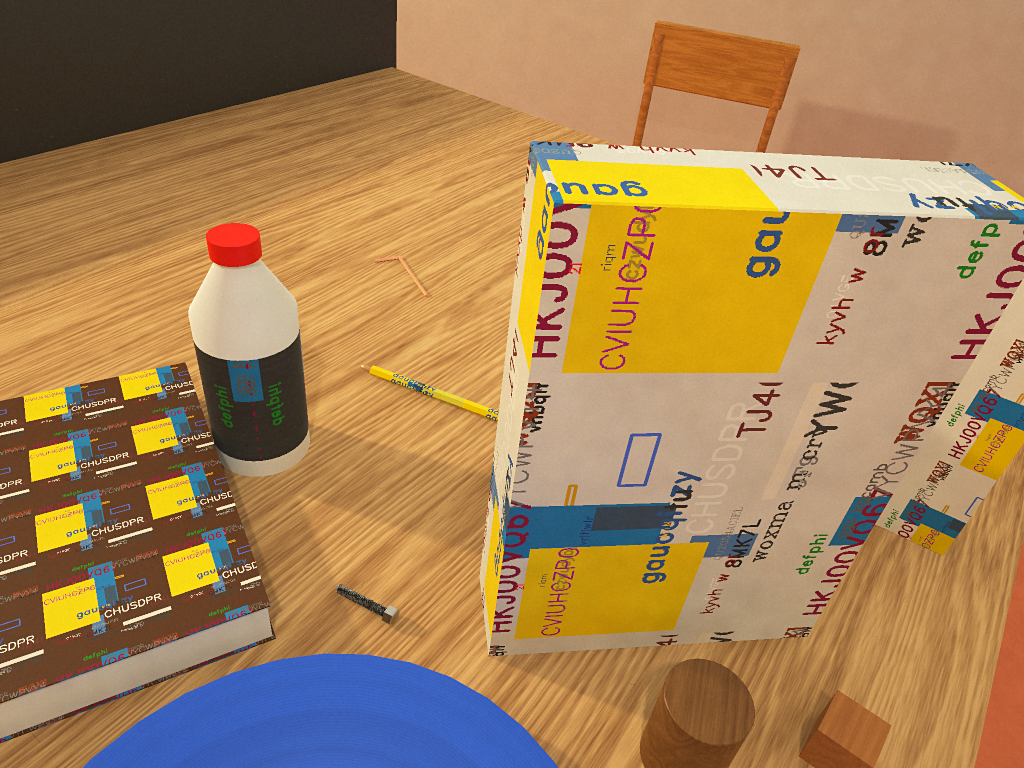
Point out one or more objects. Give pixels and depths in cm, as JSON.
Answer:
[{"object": "bottle", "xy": [249, 357], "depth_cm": 45.5}, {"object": "cylinder", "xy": [698, 718], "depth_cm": 35.1}]

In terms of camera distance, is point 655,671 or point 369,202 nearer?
point 655,671

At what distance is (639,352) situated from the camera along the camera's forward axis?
0.300 m

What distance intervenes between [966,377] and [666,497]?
0.762 ft

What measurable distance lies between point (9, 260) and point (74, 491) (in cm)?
36.8

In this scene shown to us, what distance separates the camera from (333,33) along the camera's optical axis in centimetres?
114.9

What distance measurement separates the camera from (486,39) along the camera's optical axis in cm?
295.9

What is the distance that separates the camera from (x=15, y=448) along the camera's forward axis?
473 mm

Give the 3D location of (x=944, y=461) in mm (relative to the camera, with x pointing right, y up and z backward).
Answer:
(284, -51, -489)

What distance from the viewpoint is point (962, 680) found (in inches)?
17.58

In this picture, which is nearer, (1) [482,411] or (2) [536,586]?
(2) [536,586]

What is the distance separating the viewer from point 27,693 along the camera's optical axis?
1.162 ft

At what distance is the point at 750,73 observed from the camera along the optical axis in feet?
7.197

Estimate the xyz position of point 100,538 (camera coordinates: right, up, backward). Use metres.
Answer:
(-0.235, -0.088, -0.426)

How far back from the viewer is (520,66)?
9.773ft

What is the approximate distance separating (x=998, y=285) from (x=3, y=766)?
0.497 m

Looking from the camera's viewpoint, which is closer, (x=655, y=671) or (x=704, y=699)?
(x=704, y=699)

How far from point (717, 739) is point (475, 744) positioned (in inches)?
4.65
